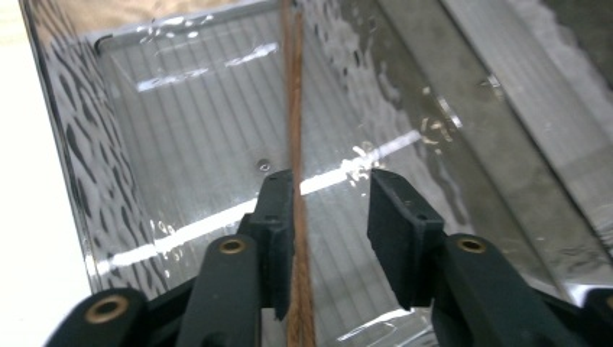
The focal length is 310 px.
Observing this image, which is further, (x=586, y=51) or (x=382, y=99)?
(x=586, y=51)

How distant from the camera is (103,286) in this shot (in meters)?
0.103

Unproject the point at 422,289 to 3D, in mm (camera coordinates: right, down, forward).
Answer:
(29, 29, 77)

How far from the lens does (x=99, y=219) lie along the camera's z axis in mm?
119

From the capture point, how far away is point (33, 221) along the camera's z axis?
173 mm

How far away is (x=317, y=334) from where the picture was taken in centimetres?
17.2

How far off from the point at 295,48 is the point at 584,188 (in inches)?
9.22

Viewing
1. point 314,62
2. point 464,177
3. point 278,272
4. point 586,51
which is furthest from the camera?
point 586,51

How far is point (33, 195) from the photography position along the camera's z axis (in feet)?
0.583

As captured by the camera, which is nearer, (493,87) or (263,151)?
(493,87)

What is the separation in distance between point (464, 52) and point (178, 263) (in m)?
0.188

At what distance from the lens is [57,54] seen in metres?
0.141

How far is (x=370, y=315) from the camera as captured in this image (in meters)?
0.179

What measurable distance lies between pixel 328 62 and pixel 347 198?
0.103 meters

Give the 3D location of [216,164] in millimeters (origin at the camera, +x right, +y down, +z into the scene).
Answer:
(-56, -6, 196)

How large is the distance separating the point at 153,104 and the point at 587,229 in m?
0.239

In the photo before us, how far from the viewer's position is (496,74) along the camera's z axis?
0.249 meters
